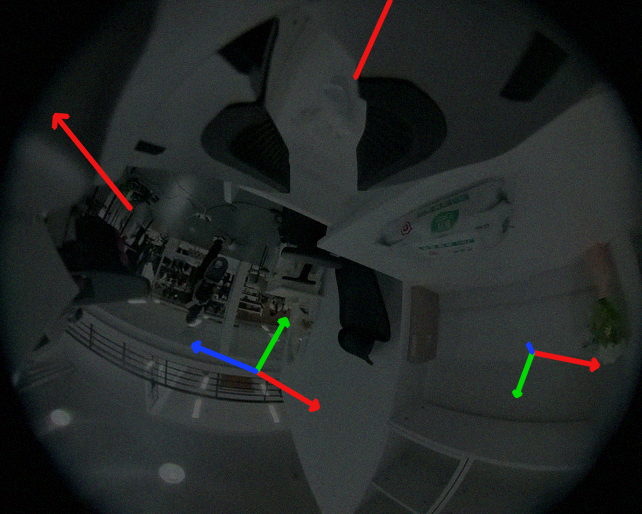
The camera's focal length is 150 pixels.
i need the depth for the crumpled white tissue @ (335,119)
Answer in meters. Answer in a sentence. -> I'd say 0.186 m.
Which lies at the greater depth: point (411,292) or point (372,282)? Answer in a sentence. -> The farther one is point (372,282).
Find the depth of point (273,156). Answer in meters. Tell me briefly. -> 0.087 m.
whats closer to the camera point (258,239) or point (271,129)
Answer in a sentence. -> Point (271,129) sits closer.
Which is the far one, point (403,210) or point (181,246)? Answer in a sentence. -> My answer is point (181,246).
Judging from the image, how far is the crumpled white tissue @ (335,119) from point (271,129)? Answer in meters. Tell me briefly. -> 0.173 m or so.
